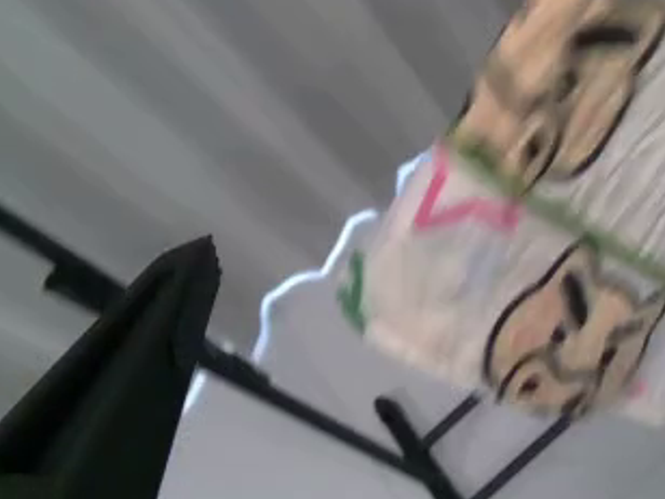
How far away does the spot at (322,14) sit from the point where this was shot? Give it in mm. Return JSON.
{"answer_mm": 1237}

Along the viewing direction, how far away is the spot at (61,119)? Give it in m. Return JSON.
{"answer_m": 1.18}

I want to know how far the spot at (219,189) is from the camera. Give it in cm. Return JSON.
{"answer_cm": 136}

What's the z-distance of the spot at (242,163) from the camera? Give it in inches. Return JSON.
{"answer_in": 53}

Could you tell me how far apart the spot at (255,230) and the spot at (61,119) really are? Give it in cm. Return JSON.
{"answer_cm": 41}

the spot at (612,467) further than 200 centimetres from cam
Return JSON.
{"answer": false}

